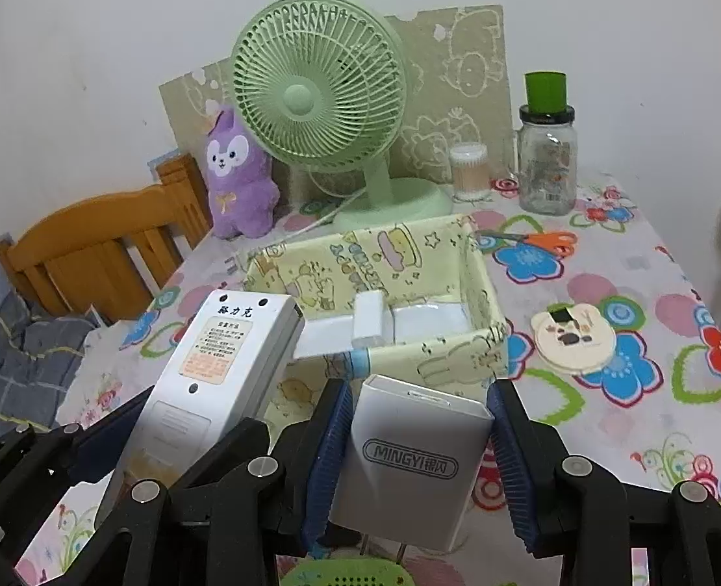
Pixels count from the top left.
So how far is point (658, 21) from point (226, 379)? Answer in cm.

I'd say 72.0 centimetres.

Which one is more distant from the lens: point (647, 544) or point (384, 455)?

Point (384, 455) is the farther one.

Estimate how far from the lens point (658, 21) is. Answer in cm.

Somewhere near 38.2 centimetres.

